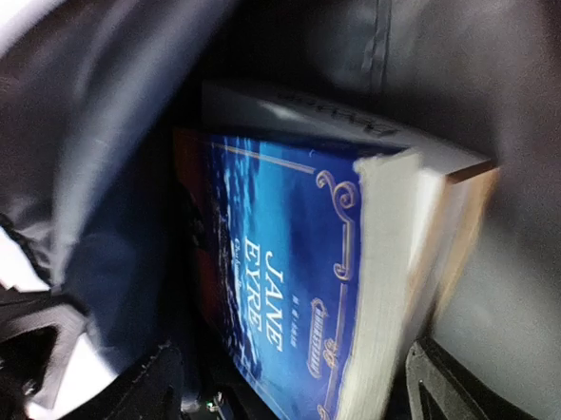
Input: What's the left-right separation from the fingertips to the blue book at (277, 296)? Not visible? Then just say "null".
Output: left 0.011 m
